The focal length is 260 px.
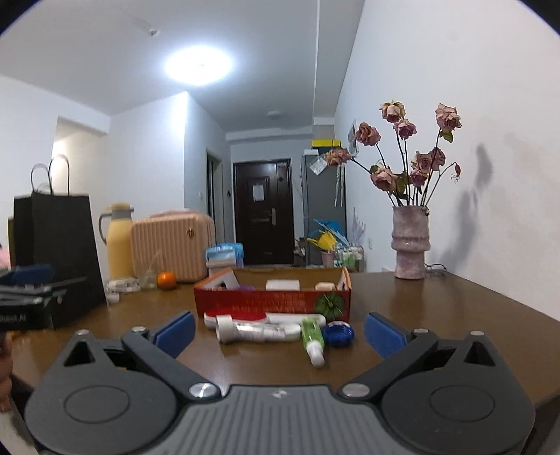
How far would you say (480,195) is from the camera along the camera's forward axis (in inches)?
23.69

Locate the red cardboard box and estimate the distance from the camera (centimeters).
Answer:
(273, 301), 49.5 centimeters

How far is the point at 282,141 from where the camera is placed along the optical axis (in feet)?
15.603

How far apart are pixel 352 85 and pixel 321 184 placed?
4.533 feet

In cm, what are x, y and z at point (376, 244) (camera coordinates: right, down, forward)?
(71.8, -6.4, 189.2)

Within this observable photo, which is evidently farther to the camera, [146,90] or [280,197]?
[280,197]

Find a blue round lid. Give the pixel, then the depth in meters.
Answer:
(338, 334), 0.395 meters

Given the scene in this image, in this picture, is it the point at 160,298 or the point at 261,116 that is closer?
the point at 160,298

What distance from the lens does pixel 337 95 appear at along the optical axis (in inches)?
111.68

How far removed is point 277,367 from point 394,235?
61.8cm

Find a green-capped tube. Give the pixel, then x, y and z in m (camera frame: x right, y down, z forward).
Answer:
(313,337), at (0.047, 0.128, 0.376)

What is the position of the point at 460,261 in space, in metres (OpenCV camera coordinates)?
(0.616, 0.030, 0.747)

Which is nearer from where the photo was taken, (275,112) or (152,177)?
(152,177)

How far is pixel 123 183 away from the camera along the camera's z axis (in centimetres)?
291.4

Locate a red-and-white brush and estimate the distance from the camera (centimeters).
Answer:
(242, 316), 46.7 centimeters

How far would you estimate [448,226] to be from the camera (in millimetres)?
822

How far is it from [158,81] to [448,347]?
3.406 m

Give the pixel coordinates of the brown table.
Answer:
(437, 315)

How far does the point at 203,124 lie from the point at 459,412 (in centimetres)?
410.4

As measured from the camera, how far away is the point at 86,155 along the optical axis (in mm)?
2913

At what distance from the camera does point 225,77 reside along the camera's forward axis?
2.521 metres

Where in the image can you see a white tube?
[259,331]

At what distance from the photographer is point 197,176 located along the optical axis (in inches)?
131.18
